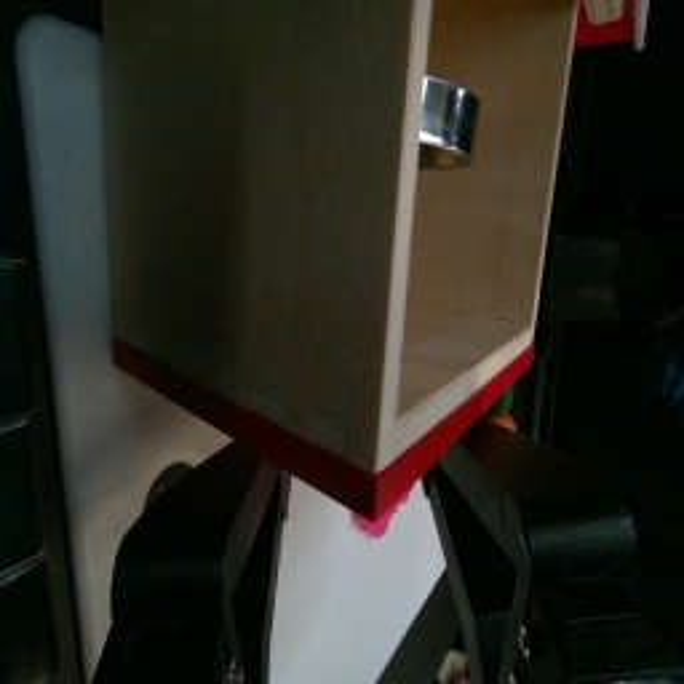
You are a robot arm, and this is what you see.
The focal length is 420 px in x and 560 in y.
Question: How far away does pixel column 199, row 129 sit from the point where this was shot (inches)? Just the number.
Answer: 3.4

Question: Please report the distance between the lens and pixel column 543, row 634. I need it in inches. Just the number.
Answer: 2.7

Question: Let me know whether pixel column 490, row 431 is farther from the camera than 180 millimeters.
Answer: No

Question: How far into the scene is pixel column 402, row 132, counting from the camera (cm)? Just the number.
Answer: 6.1

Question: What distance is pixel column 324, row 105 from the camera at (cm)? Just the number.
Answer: 6.8

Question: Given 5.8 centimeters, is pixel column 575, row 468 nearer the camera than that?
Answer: No

